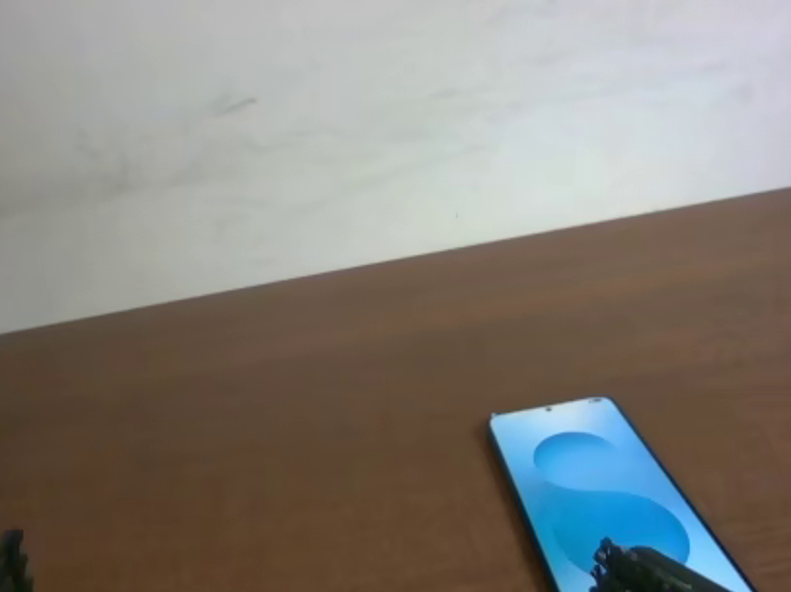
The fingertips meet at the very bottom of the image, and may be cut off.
the phone left-right relation to gripper = Right
the phone depth (from camera) = 32 cm
